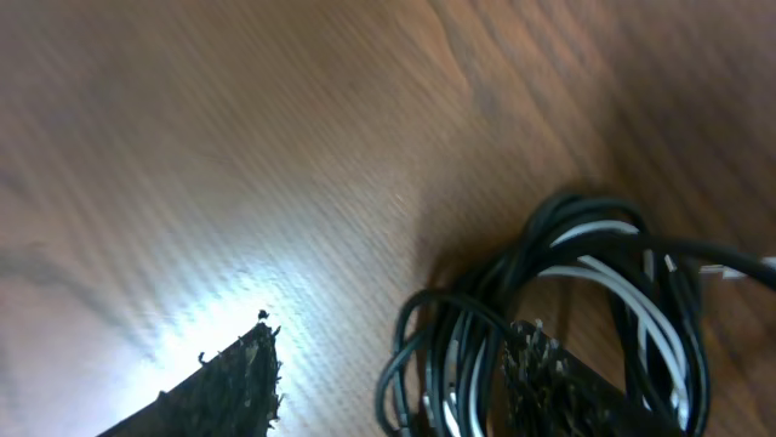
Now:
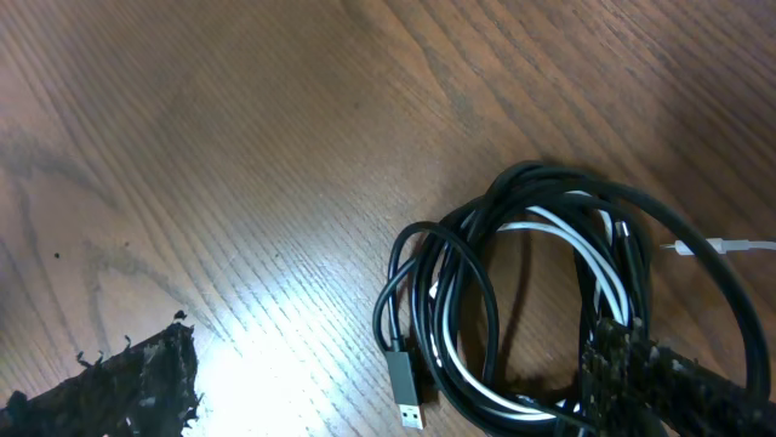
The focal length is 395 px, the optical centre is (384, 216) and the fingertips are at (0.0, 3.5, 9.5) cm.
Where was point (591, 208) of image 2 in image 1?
[638, 249]
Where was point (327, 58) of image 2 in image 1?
[320, 22]
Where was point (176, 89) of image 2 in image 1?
[113, 44]
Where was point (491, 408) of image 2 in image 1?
out of view
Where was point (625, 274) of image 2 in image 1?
[678, 323]
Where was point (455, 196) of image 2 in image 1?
[471, 208]
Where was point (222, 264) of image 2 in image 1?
[169, 277]
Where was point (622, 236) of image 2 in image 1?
[667, 270]
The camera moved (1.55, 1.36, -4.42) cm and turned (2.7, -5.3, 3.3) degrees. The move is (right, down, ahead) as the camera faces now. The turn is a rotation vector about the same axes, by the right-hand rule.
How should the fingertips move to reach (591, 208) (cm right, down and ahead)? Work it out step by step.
Match in image 1: (638, 249)
Lens distortion: small
Corrected for the turn = (638, 249) rotated by (-2.7, 5.3, -3.3) degrees = (697, 254)
Parallax in x = 697 - 591 = 106 px
Pixels from centre = 697 - 384 = 313 px
Depth = (focal length * move right - pixels from centre * move ahead) / parallax = (395 * 1.55 - 313 * (-4.42)) / 106 = (612.25 - (-1383.46)) / 106 = 1995.71 / 106 = 18.8 cm
Right of the camera = (x - centre x) * depth / focal length = (591 - 384) * 18.8 / 395 = 9.9 cm
Down from the camera = (y - centre y) * depth / focal length = (208 - 216) * 18.8 / 395 = -0.4 cm
From the fingertips = (right, down, depth) - fingertips = (9.9, -0.4, 18.8) - (0.0, 3.5, 9.5) = (9.9, -3.9, 9.3) cm
If I closed now, would that point be between the fingertips? no
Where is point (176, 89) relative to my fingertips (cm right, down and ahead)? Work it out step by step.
Match in image 1: (113, 44)
Lens distortion: small
Corrected for the turn = (113, 44) rotated by (-2.7, 5.3, -3.3) degrees = (160, 88)
Parallax in x = 160 - 176 = -16 px
Pixels from centre = 160 - 384 = -224 px
Depth = (focal length * move right - pixels from centre * move ahead) / parallax = (395 * 1.55 - (-224) * (-4.42)) / (-16) = (612.25 - 990.08) / (-16) = -377.83 / (-16) = 23.6 cm
Right of the camera ~ -12.6 cm
Down from the camera ~ -7.7 cm
From the fingertips = (right, down, depth) - fingertips = (-12.6, -7.7, 23.6) - (0.0, 3.5, 9.5) = (-12.6, -11.2, 14.1) cm
If I closed now, would that point be between the fingertips? no
